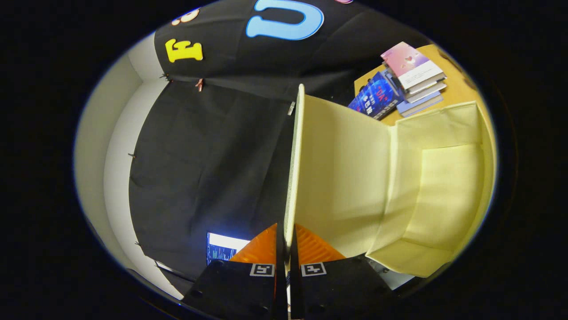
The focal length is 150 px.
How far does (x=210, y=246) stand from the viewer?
59.0cm

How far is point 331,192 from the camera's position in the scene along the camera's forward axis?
0.559ft

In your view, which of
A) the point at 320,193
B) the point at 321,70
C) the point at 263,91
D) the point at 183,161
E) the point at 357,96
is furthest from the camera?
the point at 263,91

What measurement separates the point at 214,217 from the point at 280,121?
82.4 centimetres

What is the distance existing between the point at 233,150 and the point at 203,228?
2.045 feet

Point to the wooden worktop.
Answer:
(459, 91)

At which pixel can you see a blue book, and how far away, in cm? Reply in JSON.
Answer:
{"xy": [375, 95], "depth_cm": 39.3}

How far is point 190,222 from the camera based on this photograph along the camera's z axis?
2.400 feet

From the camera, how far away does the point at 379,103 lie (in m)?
0.376

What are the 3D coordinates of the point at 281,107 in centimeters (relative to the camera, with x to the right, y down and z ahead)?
(-4.5, -45.0, 91.6)

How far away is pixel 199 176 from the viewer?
78.2cm

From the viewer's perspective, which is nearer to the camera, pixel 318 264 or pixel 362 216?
pixel 318 264

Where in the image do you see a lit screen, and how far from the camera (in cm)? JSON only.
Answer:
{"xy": [222, 249], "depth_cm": 60.6}

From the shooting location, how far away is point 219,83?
79.3 cm

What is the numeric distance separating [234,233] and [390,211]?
2.949ft

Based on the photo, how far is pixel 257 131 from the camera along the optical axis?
34.56 inches

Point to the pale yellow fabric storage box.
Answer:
(443,196)

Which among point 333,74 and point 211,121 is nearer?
point 333,74

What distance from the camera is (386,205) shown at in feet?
0.629

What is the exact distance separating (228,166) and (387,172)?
0.817 metres

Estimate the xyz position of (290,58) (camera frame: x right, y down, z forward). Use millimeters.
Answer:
(16, -654, 570)
